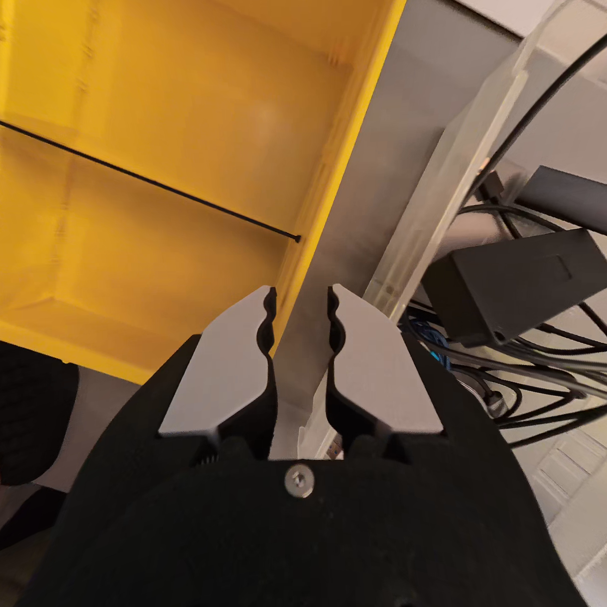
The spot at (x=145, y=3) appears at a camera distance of 18.1 cm.
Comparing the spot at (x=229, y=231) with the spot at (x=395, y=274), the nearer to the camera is the spot at (x=395, y=274).
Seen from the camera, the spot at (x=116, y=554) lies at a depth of 4.1 cm.
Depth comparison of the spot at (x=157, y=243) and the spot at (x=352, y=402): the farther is the spot at (x=157, y=243).
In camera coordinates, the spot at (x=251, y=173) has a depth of 20.9 cm.
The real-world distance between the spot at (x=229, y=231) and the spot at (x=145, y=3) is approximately 16.3 cm.
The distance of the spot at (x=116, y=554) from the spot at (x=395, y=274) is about 15.8 cm.
